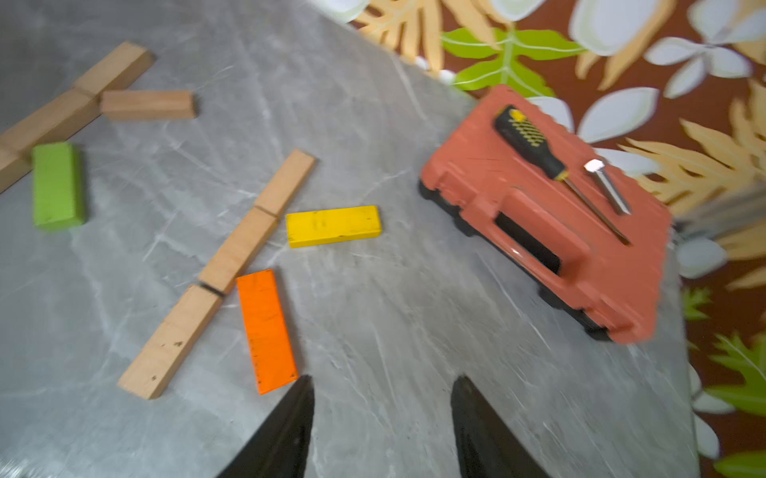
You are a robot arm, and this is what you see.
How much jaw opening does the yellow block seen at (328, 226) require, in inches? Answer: 1.3 inches
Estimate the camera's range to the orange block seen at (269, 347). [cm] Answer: 21.5 centimetres
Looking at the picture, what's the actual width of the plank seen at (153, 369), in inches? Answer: 1.1 inches
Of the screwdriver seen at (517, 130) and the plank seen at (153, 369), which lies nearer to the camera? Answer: the plank
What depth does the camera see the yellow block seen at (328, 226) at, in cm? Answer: 26.6 centimetres
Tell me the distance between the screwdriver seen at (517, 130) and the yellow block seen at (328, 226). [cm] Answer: 21.9 centimetres
